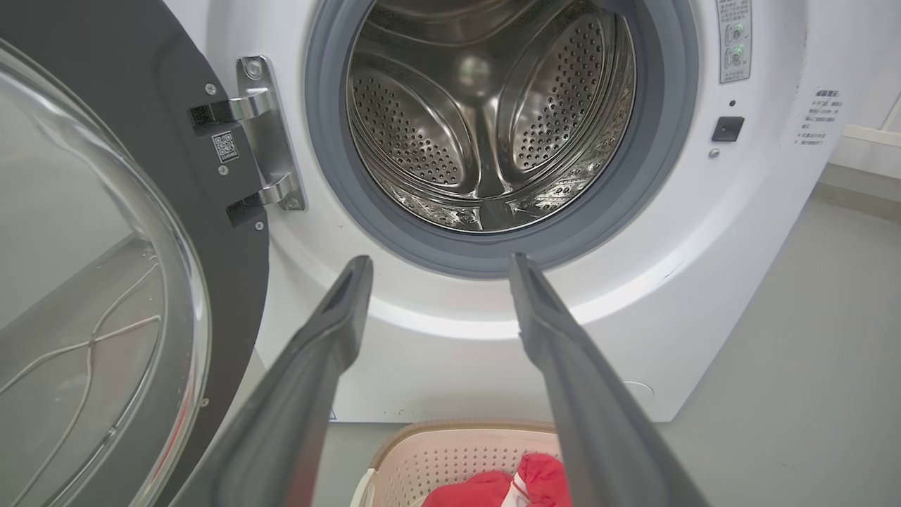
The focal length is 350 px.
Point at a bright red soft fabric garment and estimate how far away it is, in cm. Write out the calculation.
Location: (483, 490)
Edges: (436, 489), (508, 489)
Size in the image = 508 - 436 = 72 px
Real size ~ 9.3 cm
Depth = focal length * real size / size in the image = 350 * 9.3 / 72 = 45.2 cm
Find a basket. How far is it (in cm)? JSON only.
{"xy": [439, 451], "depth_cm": 44.5}
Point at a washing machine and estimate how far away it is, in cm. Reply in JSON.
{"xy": [251, 163], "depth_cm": 28.5}
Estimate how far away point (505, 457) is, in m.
0.454
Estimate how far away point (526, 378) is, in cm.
48.2
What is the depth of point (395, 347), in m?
0.449
